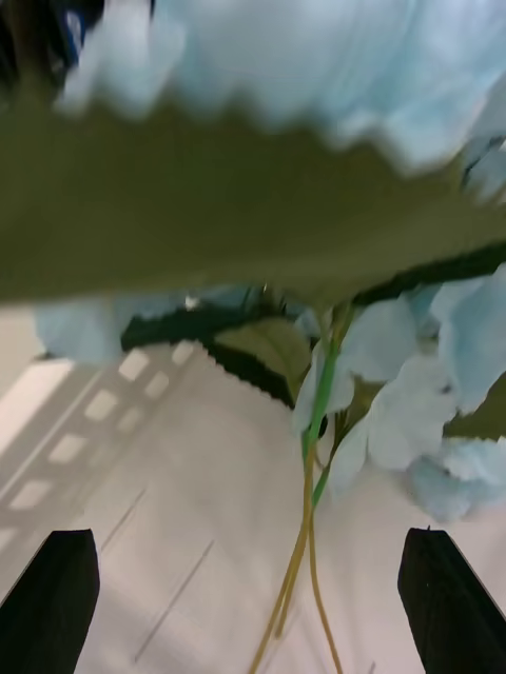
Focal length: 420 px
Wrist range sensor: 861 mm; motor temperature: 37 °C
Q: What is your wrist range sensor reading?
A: My wrist range sensor reads 861 mm.
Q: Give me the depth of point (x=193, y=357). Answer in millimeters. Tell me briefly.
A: Depth: 274mm.
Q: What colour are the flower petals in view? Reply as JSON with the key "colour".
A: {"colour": "light blue"}
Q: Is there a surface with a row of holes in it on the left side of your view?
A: Yes, there is a surface with a row of holes on the left.
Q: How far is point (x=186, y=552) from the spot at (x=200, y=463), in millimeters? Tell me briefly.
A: Straight line: 51mm.
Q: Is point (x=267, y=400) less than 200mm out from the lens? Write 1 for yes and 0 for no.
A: 0
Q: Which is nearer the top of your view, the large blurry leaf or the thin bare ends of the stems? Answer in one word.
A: Leaf
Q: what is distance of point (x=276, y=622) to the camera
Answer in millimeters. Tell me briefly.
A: Close to 231mm.
